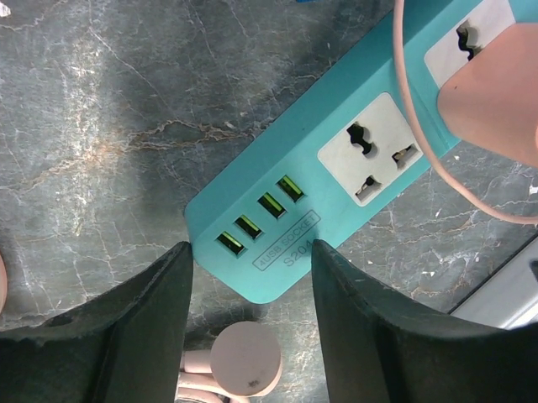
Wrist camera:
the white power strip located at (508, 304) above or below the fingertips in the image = Below
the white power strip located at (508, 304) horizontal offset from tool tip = Right: 6.1 inches
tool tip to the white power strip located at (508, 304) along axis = 0.4 inches
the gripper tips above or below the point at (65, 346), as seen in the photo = Above
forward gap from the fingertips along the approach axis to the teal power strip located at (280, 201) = 0.3 inches
